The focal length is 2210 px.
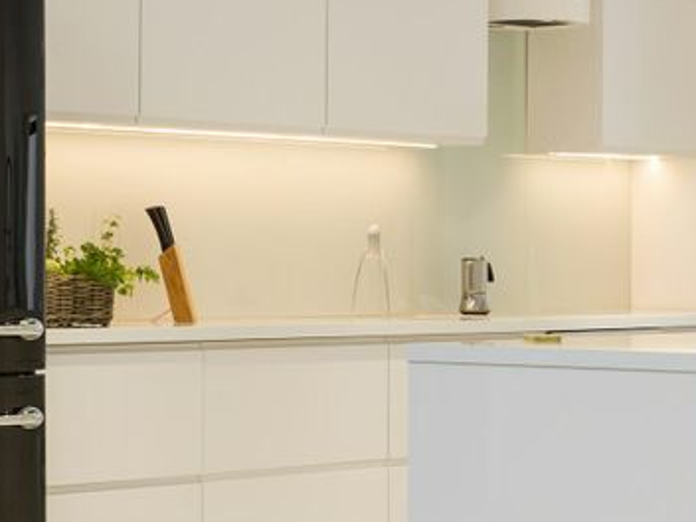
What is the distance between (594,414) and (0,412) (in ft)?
5.30

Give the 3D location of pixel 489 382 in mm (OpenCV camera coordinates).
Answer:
(311, 267, 4836)

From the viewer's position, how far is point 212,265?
7058mm

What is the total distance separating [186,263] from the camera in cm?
698

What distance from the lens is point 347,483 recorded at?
6605 millimetres

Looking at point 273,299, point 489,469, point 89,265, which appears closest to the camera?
point 489,469

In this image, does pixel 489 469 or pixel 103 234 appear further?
pixel 103 234

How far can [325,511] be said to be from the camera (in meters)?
6.54

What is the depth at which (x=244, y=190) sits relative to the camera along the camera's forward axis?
23.5 feet

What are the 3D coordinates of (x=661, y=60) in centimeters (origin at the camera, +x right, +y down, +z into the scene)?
(115, -73, 810)

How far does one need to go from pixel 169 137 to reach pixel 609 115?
181 cm

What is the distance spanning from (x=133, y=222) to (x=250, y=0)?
2.50 feet

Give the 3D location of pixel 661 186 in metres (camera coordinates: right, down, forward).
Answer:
(1.21, -0.29, 8.49)

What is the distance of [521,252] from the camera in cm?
814

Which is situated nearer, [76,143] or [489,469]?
[489,469]

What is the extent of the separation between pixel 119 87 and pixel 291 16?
0.72 m

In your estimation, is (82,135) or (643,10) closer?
(82,135)

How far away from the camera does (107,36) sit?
20.4 feet

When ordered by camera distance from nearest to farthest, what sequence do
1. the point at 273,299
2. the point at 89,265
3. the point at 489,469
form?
the point at 489,469
the point at 89,265
the point at 273,299

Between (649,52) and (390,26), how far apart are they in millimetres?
1369

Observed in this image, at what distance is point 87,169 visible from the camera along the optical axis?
261 inches

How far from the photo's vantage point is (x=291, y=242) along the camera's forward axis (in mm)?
7297

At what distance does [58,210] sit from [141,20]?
641 mm
